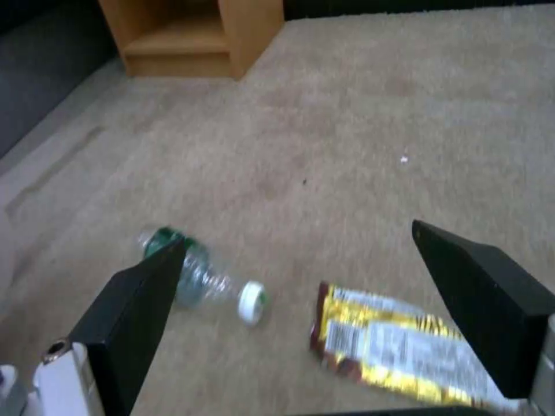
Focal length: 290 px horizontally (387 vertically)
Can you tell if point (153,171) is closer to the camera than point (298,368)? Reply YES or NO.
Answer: NO
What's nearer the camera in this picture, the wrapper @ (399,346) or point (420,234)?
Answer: point (420,234)
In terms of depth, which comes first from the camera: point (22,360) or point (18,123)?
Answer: point (22,360)
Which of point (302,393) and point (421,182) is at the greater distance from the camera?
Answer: point (421,182)
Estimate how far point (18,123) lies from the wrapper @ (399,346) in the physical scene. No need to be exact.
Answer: 95cm
